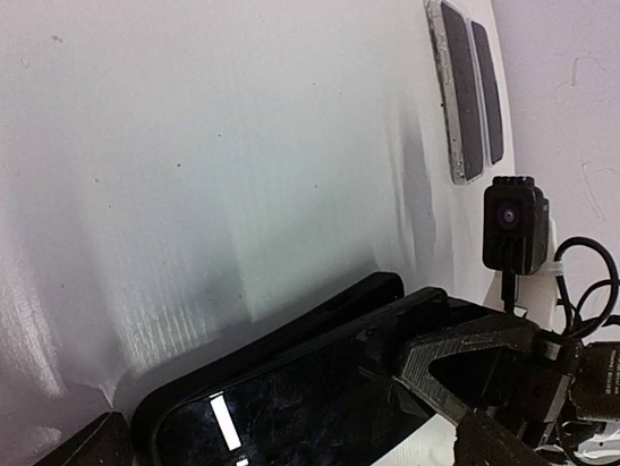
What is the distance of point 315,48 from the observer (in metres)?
0.15

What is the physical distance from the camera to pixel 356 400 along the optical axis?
147mm

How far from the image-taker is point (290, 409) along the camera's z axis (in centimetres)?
12.3

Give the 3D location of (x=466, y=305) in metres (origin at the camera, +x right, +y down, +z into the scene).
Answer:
(0.084, 0.038, 0.193)

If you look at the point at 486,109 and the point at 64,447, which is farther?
the point at 486,109

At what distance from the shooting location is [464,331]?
0.539 feet

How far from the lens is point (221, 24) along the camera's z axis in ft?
0.38

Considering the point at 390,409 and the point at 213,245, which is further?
the point at 390,409

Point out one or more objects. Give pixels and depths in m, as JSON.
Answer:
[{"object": "case", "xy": [331, 307], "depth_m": 0.159}]

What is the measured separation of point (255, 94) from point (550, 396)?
0.632 ft

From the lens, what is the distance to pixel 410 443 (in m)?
0.26

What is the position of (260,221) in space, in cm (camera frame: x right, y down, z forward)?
(-1.7, -0.4, 13.3)

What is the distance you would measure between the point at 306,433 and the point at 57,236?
107mm

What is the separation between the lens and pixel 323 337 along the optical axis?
138 mm

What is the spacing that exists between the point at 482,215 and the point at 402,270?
0.612 feet

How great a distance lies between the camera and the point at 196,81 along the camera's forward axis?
0.360 ft

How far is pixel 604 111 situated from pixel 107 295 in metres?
0.63

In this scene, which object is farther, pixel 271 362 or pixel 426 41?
pixel 426 41
